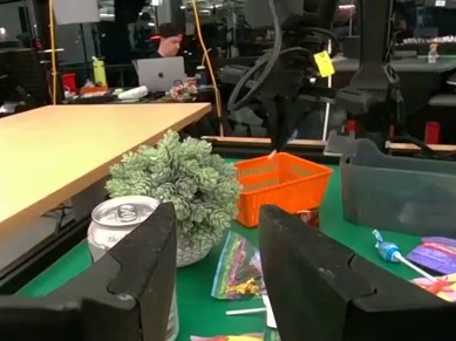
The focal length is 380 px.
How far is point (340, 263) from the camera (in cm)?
7.1
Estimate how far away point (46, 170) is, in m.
0.748
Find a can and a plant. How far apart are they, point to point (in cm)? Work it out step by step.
Can: at (120, 213), depth ≈ 29.6 cm
Plant: at (172, 172), depth ≈ 39.1 cm
Difference across the image ≈ 5.0 cm
Depth difference = 39.1 - 29.6 = 9.5 cm
Total distance = √(difference across the image² + depth difference²) = √(5.0² + 9.5²) = 10.7 cm
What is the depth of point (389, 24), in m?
0.591
